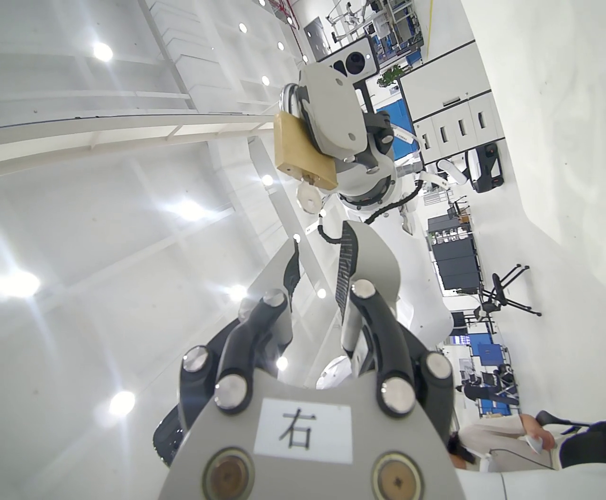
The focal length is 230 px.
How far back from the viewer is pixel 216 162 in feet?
12.584

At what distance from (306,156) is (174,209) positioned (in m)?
3.679

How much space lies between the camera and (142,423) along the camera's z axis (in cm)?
236.7

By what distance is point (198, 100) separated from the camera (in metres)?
3.712

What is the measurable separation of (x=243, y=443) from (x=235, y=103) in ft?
17.483

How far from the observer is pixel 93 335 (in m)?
2.263

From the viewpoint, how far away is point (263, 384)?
0.067m

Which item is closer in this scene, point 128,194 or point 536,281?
point 536,281

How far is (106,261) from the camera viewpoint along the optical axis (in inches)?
98.00

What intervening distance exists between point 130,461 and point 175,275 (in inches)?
83.45

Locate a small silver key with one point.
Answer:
(310, 199)

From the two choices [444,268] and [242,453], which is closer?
[242,453]

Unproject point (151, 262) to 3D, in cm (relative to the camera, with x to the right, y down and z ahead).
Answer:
(-208.3, 29.7, 289.9)

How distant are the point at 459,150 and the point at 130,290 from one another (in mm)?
3773

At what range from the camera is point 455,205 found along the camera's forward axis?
193.99 inches

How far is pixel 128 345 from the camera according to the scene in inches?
97.15

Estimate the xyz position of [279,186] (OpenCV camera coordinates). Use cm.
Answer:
(-61.7, -114.8, 483.9)

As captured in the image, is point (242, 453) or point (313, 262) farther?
point (313, 262)
